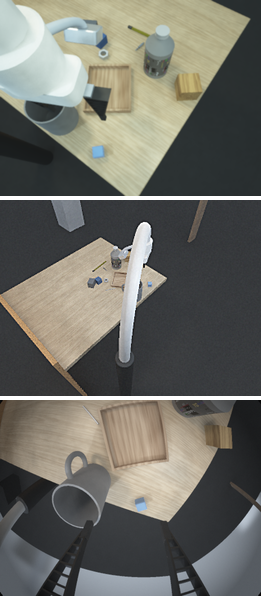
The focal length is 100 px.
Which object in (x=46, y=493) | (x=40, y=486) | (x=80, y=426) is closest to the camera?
(x=80, y=426)

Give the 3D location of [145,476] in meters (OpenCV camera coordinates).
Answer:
(0.033, -0.050, 0.225)

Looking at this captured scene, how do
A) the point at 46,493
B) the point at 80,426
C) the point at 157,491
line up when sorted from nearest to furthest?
the point at 80,426 → the point at 157,491 → the point at 46,493

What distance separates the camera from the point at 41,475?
0.206m

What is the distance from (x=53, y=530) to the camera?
5.529 ft

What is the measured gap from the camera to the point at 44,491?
0.358m

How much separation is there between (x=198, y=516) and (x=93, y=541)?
211.1 centimetres

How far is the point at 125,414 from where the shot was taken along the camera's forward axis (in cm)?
14.7

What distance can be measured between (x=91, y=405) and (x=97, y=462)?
0.437 feet

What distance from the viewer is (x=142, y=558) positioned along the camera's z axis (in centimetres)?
230.4

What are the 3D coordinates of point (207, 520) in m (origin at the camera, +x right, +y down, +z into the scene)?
(1.600, 0.462, 1.621)

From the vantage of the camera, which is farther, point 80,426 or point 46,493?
point 46,493

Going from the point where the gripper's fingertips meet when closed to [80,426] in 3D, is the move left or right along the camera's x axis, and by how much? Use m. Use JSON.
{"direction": "left", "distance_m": 0.099}

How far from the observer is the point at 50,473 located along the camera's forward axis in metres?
0.205

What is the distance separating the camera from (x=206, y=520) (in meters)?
1.626

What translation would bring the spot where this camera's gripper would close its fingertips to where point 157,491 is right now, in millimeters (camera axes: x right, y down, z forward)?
(76, -52, 115)

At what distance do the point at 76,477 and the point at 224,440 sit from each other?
0.300m

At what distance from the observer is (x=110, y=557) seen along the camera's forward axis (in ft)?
7.394

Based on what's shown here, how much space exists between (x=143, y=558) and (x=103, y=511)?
1882 millimetres

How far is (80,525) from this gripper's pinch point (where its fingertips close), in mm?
88

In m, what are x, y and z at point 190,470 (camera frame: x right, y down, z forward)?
(0.150, -0.070, 0.216)

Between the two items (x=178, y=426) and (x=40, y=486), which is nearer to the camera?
(x=178, y=426)

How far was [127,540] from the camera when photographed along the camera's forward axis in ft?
5.869

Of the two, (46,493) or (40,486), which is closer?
(40,486)

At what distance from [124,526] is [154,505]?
1.369 m

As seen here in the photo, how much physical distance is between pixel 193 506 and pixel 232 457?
1.117 m
